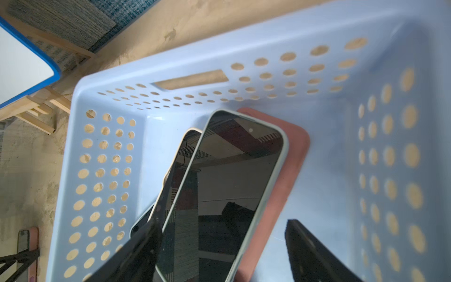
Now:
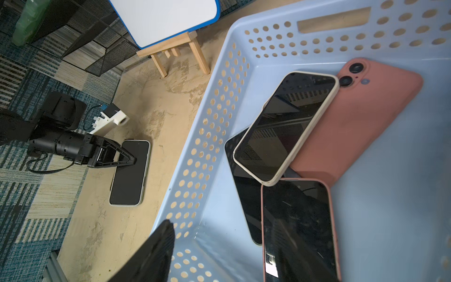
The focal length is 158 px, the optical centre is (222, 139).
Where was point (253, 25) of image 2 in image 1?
[101, 88]
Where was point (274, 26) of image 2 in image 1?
[127, 87]
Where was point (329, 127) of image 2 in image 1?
hidden
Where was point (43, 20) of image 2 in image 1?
out of view
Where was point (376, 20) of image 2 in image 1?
[237, 78]
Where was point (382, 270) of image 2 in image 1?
out of view
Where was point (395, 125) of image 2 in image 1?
[295, 191]
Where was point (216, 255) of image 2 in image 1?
out of view
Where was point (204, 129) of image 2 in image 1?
[79, 247]
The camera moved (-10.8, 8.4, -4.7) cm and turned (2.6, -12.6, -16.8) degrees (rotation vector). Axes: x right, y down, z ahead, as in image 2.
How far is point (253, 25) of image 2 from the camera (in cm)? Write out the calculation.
Same point in image 1: (101, 88)
Lens distortion: small, but non-square pixels can throw off triangulation
Depth by eye: about 22.3 cm
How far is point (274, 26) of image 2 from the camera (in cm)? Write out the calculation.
Same point in image 1: (127, 87)
Lens distortion: small, but non-square pixels can throw off triangulation
Depth by eye: about 21.1 cm
